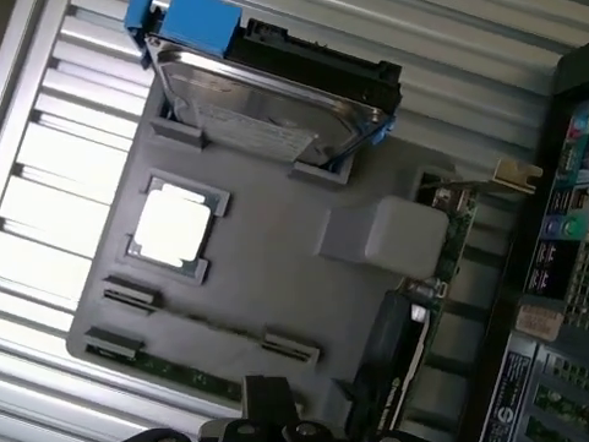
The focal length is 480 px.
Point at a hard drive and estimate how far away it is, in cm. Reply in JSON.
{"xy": [267, 93], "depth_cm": 19.1}
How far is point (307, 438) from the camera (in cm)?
10.3
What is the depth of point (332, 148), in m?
0.245
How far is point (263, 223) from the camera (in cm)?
32.8
